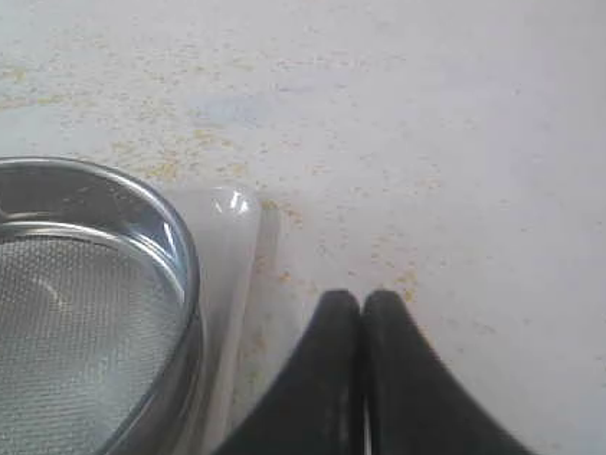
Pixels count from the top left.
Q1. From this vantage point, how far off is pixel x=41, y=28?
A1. 0.621 meters.

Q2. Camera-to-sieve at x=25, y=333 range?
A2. Close to 0.336 meters.

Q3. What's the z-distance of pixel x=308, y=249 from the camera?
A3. About 0.365 meters.

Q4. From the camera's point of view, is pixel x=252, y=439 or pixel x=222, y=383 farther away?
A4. Pixel x=222, y=383, by depth.

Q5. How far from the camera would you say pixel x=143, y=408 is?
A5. Estimated at 0.267 meters.

